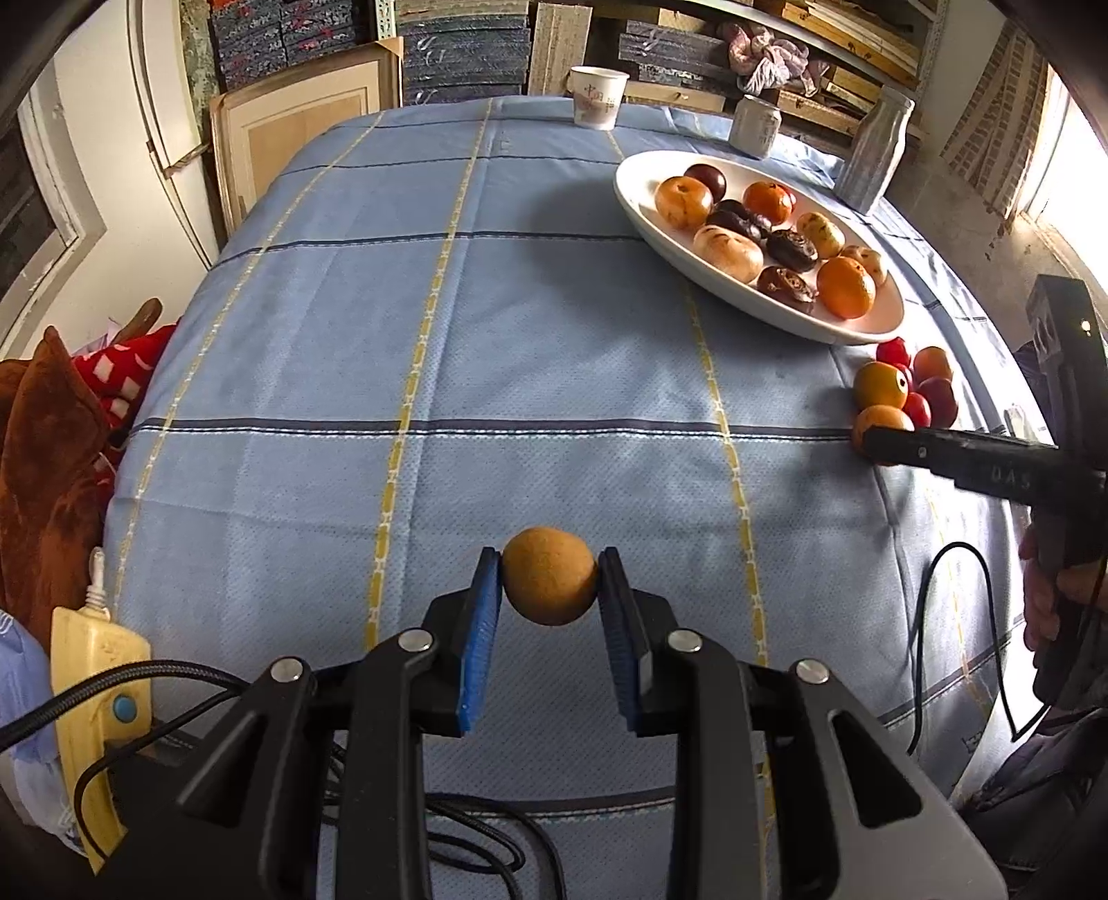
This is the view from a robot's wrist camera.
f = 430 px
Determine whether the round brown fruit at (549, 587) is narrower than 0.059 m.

yep

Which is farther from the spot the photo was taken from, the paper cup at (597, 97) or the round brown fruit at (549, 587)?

The paper cup, I'd say.

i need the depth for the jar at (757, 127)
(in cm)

Approximately 39.0 cm.

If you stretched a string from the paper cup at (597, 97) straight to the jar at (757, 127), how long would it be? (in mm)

That's roughly 220 mm.

